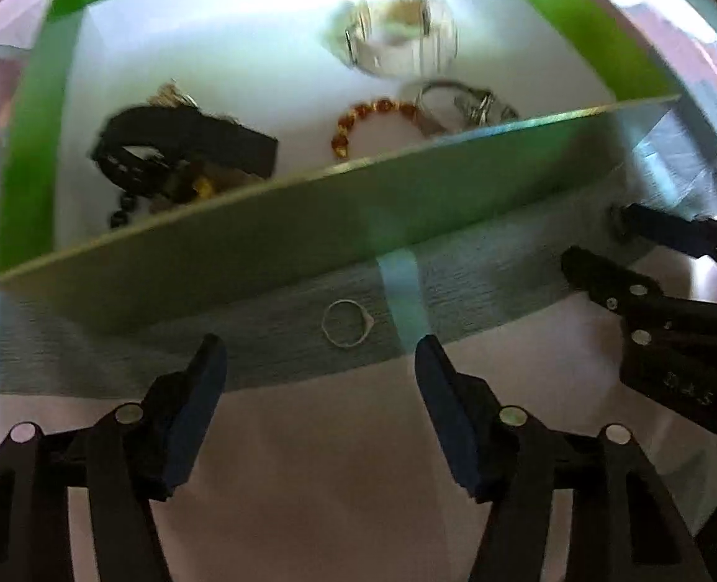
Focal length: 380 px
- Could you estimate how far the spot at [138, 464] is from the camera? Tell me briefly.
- Measured from the camera, the spot at [138, 464] is 6.4 cm away.
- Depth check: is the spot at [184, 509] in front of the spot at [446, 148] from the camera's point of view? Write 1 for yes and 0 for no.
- 0
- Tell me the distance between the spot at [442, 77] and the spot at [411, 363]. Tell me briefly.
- The spot at [442, 77] and the spot at [411, 363] are 15.6 cm apart.
